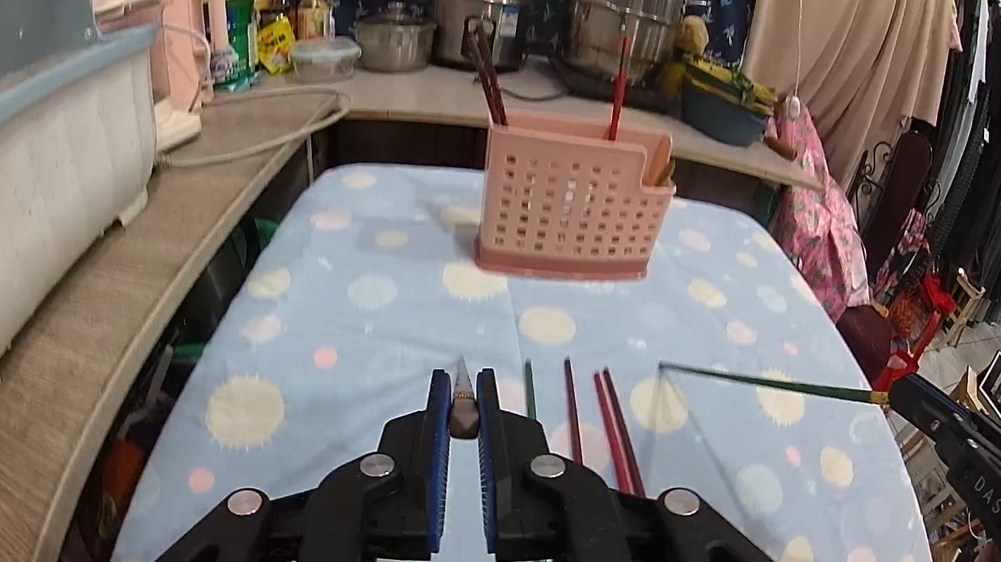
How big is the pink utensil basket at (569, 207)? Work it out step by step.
Real span ~ 15.9 cm
Edge pixels: (567, 278), (586, 120)
Span in pixels = sqrt((586 - 567)**2 + (278 - 120)**2) = 159 px
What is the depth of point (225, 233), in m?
0.358
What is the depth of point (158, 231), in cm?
32.9
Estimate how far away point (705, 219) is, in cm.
56.6
